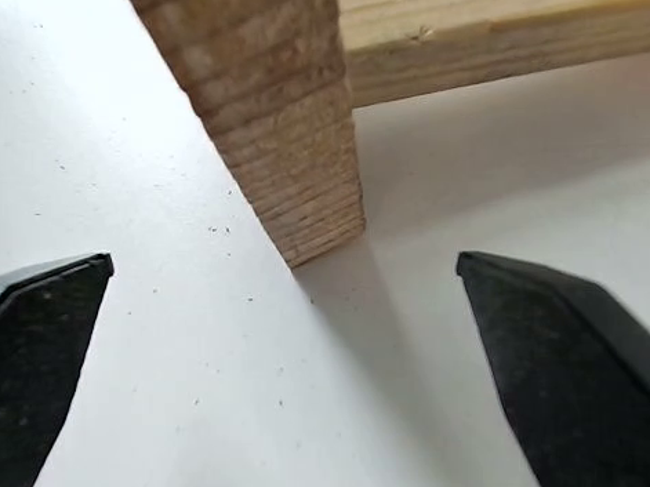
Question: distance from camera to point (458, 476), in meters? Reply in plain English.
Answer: Point (458, 476) appears at a camera distance of 0.092 meters.

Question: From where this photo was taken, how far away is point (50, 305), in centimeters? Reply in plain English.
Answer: From the viewpoint of this photo, point (50, 305) is 7.2 centimeters away.

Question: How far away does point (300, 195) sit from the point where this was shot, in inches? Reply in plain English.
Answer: From where the picture was taken, point (300, 195) is about 3.7 inches away.

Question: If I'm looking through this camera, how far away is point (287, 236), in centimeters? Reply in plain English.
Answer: Measured from the camera, point (287, 236) is 10.7 centimeters away.

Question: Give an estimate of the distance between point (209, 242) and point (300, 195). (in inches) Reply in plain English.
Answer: Measured in 3D, the distance from point (209, 242) to point (300, 195) is 1.9 inches.

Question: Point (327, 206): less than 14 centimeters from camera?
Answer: Yes.

